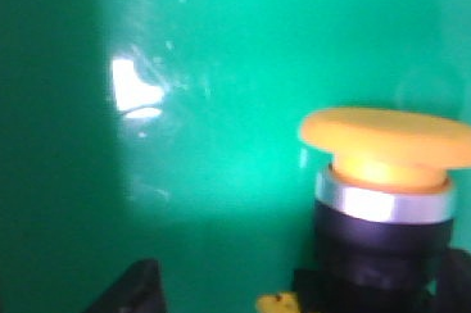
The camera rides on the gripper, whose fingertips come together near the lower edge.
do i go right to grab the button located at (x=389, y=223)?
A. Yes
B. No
A

